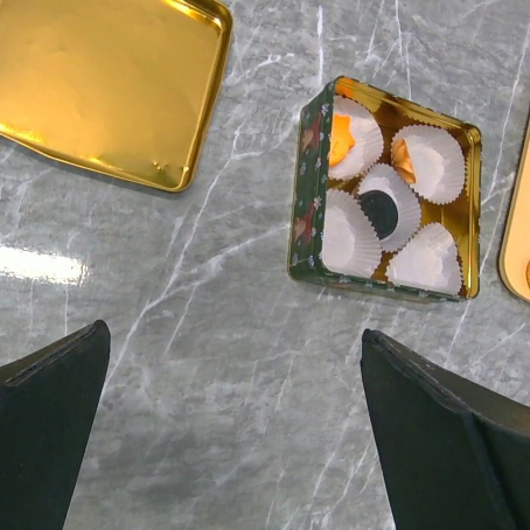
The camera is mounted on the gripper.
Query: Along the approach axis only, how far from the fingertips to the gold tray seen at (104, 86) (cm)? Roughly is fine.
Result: 26 centimeters or so.
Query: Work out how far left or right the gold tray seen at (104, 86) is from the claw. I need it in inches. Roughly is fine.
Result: I'd say 4 inches to the left.
